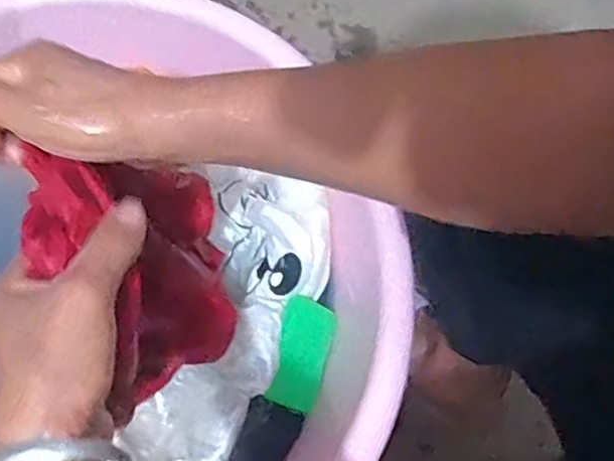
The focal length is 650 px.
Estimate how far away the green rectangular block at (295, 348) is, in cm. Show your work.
Opposite edges: (315, 301), (286, 409)
True span ≈ 10.8 cm
Span in pixels = √((315 - 286)² + (409 - 301)²) = 112 px
Distance = focal length · true span / span in pixels = 650 · 10.8 / 112 = 62.7 cm
